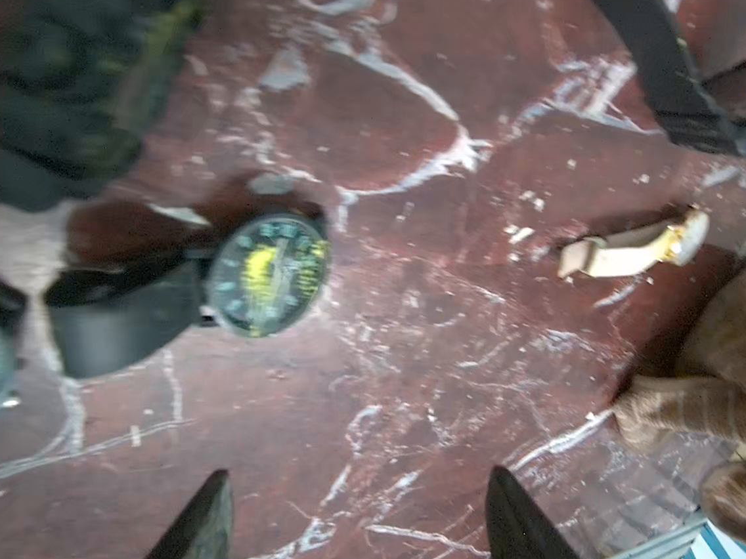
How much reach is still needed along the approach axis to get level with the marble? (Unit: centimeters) 8.8 centimetres
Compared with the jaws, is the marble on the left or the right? Right
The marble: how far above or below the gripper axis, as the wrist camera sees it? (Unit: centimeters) Up 6.9 centimetres
